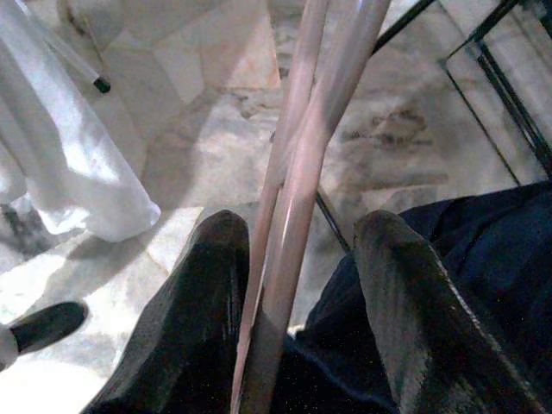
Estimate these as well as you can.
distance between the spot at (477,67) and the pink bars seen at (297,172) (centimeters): 115
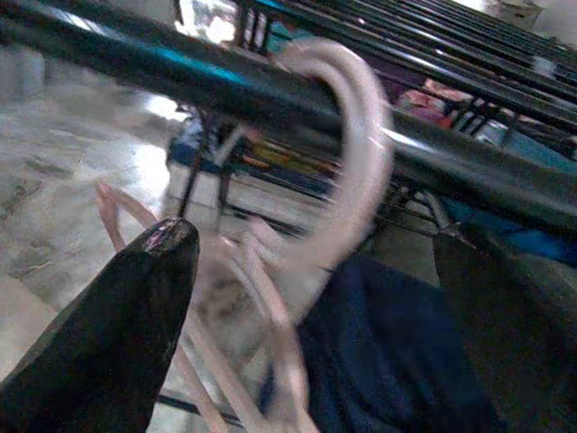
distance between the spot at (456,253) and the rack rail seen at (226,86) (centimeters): 7
